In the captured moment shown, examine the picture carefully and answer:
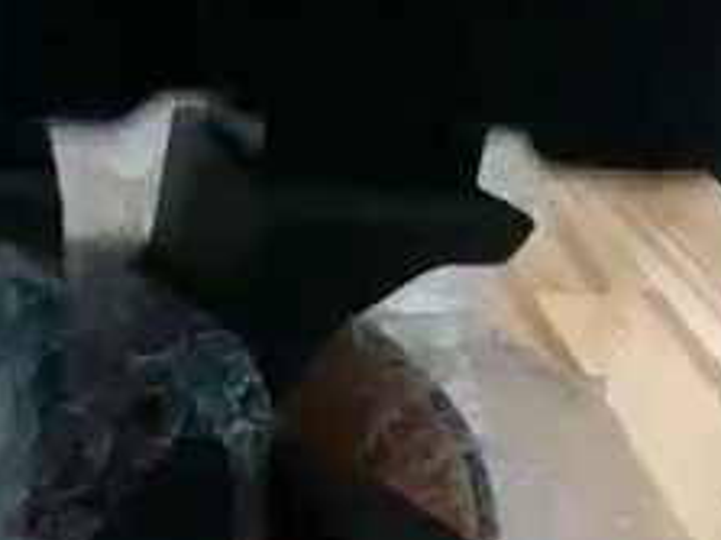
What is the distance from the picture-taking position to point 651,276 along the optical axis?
14.59 inches

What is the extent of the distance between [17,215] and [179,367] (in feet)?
0.080

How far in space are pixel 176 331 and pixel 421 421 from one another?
0.032 meters

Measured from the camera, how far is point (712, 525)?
0.282 m

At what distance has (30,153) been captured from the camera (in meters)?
0.104

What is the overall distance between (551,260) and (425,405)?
244mm

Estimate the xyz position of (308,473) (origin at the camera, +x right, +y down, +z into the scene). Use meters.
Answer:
(-0.005, 0.019, 0.096)

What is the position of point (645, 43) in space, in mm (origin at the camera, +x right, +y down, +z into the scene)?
(13, -10, 51)

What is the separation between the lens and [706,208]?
0.416m

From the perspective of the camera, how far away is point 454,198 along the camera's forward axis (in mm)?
114

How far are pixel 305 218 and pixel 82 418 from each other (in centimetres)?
3.4

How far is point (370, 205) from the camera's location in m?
0.110

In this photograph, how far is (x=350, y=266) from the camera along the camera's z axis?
110 millimetres

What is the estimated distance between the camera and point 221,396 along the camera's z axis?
113 millimetres

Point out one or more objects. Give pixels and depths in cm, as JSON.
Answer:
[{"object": "bubble wrap", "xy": [179, 409], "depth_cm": 11.3}]
